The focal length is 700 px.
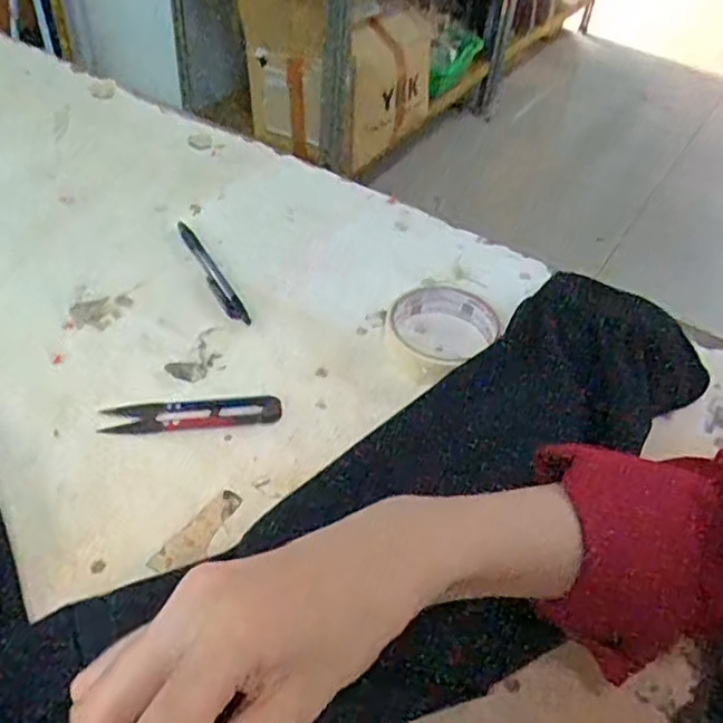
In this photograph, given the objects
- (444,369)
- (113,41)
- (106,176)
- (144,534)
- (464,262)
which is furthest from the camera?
(113,41)

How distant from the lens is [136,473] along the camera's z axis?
436 mm

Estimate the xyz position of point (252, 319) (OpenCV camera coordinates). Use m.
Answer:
(-0.084, -0.032, 0.541)

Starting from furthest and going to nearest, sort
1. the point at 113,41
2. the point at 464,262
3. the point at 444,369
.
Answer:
the point at 113,41, the point at 464,262, the point at 444,369

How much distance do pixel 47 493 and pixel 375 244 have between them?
0.344 meters

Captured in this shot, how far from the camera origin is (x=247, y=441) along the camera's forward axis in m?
0.458

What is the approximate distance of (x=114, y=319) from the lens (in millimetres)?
533

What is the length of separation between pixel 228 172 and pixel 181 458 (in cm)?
32.9

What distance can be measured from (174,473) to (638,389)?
0.333m

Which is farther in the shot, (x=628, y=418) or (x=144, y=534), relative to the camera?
(x=628, y=418)

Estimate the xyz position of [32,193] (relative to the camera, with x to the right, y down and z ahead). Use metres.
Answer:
(-0.310, -0.158, 0.656)

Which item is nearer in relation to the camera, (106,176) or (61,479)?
(61,479)

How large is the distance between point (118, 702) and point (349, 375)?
31.3cm

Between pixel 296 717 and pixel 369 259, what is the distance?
17.62 inches

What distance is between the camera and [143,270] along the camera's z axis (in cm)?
58.1

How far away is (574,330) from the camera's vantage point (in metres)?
0.519

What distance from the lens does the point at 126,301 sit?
1.820 ft

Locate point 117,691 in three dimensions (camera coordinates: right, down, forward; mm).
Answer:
(-73, 99, 211)

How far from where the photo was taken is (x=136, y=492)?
0.428 meters

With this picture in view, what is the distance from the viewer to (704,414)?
49.5 cm

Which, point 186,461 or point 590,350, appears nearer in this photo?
point 186,461

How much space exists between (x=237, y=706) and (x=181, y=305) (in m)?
0.378

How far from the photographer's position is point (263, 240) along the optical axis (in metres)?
0.629
